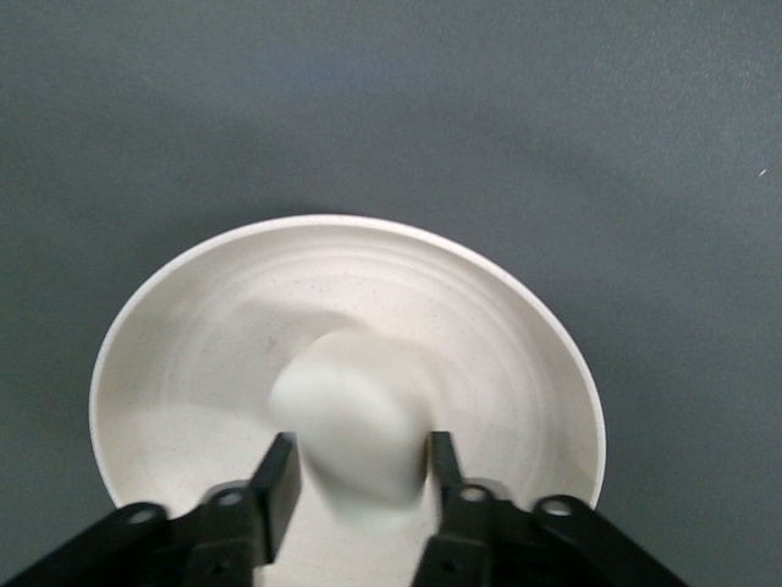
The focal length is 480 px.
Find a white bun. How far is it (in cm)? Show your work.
Pixel: (350, 410)
Edge pixels: (317, 340), (418, 498)
Size in the image = √((418 − 317)² + (498 − 340)²) = 188 px
True size ≈ 7.0 cm
Depth = focal length × true size / size in the image = 480 × 7.0 / 188 = 17.9 cm
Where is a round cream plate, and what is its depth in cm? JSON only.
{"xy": [194, 329], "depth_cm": 18.1}
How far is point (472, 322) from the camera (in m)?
0.18
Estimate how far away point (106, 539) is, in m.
0.10
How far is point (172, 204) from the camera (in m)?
0.18
